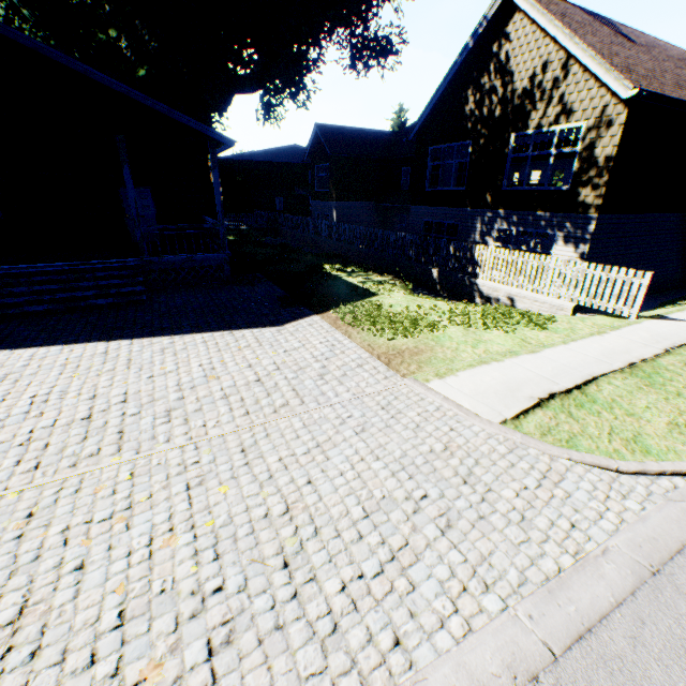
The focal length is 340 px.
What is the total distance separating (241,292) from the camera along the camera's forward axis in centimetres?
1146

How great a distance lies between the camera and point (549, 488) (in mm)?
3820

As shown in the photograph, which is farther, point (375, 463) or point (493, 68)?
point (493, 68)

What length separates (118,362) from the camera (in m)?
6.61

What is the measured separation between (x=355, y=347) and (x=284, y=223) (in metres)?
28.3

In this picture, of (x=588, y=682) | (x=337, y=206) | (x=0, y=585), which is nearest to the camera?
(x=588, y=682)

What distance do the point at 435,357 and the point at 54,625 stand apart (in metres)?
6.28

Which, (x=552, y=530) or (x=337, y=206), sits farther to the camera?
(x=337, y=206)

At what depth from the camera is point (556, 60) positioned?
11.9 metres

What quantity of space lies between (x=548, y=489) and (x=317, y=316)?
661cm

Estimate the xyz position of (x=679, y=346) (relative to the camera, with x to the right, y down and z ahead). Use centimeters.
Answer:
(727, 8, 742)

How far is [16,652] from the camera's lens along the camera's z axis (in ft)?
7.81

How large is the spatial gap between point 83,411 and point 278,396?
9.45 feet

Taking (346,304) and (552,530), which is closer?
(552,530)

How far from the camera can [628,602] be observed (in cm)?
276

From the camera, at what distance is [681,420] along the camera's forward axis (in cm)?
493

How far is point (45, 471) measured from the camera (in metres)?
4.03

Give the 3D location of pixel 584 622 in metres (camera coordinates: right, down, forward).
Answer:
(1.85, 2.14, 2.63)

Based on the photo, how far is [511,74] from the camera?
1342 centimetres

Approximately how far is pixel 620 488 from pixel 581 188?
11901mm

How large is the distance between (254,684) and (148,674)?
70cm

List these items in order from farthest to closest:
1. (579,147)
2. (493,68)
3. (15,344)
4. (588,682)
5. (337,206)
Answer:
1. (337,206)
2. (493,68)
3. (579,147)
4. (15,344)
5. (588,682)

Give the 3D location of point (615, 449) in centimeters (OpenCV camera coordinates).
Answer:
(345, 135, 434)
